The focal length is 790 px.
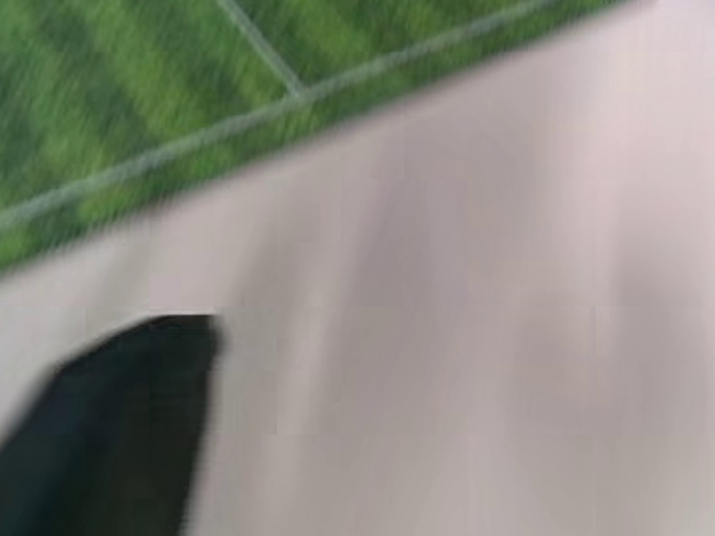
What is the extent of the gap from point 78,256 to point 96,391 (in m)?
0.115

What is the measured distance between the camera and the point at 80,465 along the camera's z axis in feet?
0.224

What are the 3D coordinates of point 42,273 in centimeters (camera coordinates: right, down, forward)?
(-6.9, 0.1, 18.3)

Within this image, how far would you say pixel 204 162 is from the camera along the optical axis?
199mm

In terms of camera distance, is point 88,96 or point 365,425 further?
point 88,96

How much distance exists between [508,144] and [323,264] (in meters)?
0.058

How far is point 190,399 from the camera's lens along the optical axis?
93 millimetres

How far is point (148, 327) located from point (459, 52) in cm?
15.1

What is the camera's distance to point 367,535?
14.1 cm

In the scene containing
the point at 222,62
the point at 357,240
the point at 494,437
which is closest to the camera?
the point at 494,437

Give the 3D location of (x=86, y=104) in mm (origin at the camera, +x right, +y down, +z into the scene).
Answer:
(-70, -43, 216)

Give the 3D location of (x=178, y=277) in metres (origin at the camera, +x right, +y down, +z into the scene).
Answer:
(-0.039, 0.002, 0.180)

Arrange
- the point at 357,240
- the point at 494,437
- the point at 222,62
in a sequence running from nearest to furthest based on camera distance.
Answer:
the point at 494,437 → the point at 357,240 → the point at 222,62

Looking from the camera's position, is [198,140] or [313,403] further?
[198,140]

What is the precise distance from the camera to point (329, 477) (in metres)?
0.149

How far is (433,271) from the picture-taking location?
0.176m

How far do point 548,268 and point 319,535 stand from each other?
76 mm

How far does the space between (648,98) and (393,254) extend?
86 millimetres

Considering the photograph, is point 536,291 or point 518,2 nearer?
point 536,291

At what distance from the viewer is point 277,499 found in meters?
0.146

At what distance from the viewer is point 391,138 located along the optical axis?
0.201 m

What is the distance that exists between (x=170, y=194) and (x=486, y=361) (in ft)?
0.284

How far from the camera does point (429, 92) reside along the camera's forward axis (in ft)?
0.688
